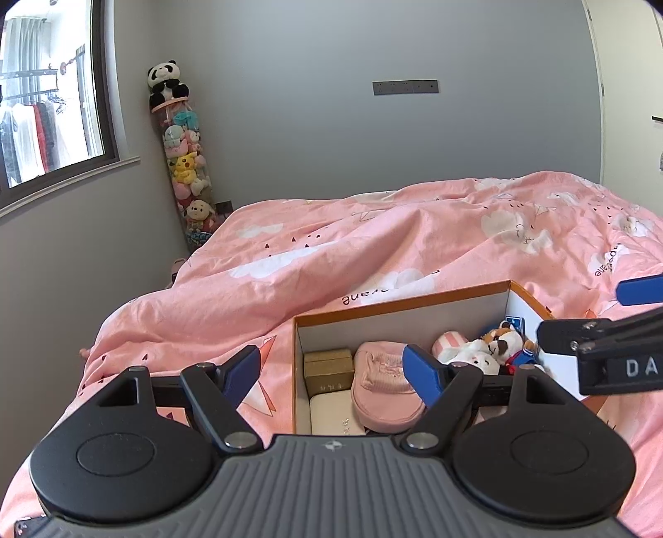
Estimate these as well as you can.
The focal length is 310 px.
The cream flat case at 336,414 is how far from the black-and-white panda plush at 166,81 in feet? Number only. 6.9
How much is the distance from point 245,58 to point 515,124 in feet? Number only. 6.1
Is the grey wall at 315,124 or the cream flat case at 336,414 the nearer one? cream flat case
